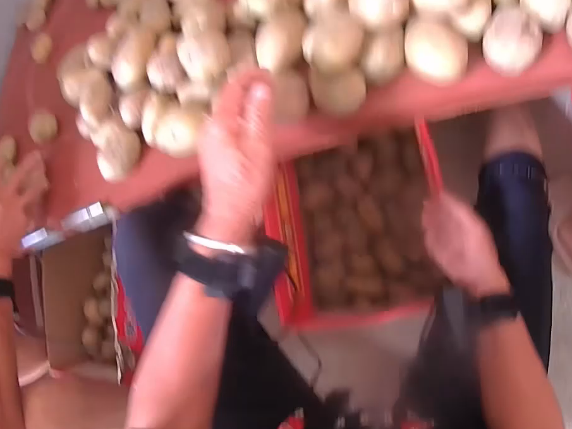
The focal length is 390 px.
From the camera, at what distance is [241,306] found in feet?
1.12

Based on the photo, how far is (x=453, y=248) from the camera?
44.8cm

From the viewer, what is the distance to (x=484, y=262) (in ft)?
1.27

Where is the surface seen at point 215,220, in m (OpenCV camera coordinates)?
(-0.055, 0.004, 0.304)

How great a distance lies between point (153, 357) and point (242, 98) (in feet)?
0.71

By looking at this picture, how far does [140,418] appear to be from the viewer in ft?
0.90

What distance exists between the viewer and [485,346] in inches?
13.59

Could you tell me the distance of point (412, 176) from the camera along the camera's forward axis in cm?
71.2

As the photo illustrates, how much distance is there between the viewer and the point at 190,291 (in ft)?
0.96

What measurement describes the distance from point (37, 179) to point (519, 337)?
2.221 ft

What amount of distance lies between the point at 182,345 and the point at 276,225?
34.0 cm

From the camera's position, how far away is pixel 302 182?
78.8 cm

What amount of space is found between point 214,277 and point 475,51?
0.33 meters

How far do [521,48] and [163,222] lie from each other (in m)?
0.45

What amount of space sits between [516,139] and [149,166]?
529 mm

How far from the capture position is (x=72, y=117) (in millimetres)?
551

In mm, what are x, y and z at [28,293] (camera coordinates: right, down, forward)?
(-803, 226, 990)

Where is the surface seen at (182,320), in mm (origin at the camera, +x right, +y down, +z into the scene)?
(-81, 81, 287)
